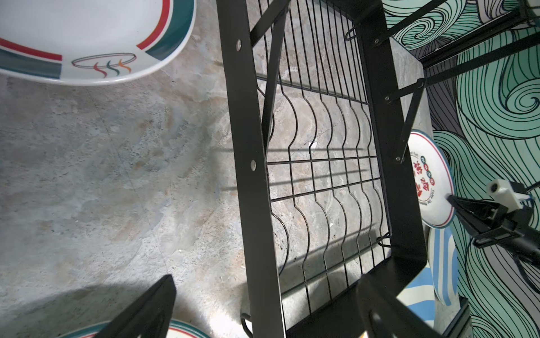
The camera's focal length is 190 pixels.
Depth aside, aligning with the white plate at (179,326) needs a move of 0.067m to the left and 0.077m down.
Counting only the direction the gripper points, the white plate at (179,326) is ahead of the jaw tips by 0.018m.
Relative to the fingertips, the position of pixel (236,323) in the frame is lower.
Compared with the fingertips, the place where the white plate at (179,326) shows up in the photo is lower.
